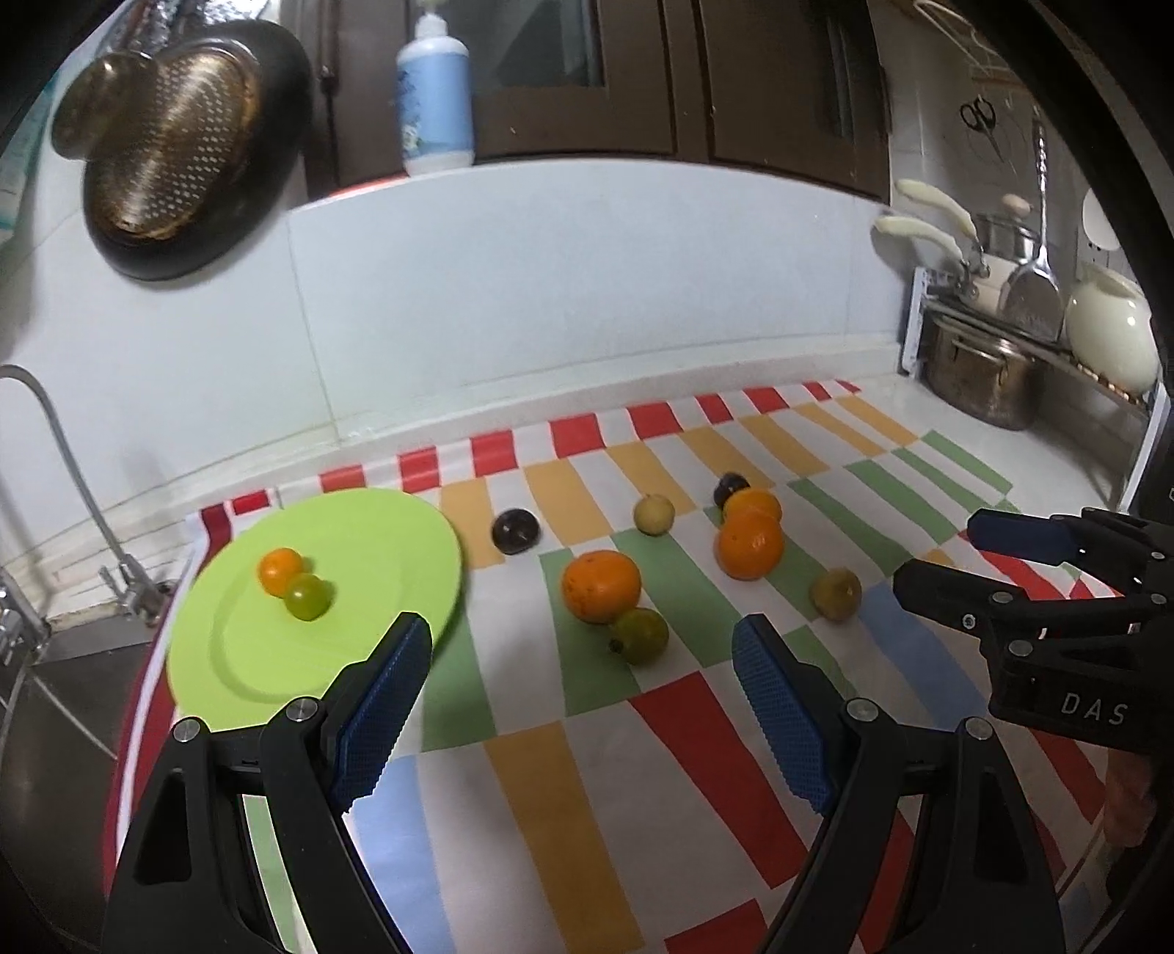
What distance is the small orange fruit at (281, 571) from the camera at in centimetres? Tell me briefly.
The distance between the lens and the small orange fruit at (281, 571) is 23.7 cm.
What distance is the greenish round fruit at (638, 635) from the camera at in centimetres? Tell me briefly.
The distance between the lens and the greenish round fruit at (638, 635) is 19.9 cm.
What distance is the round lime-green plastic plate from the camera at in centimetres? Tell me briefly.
The distance between the lens and the round lime-green plastic plate is 19.6 cm.
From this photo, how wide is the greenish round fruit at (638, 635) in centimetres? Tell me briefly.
The real-world width of the greenish round fruit at (638, 635) is close to 2.7 cm.
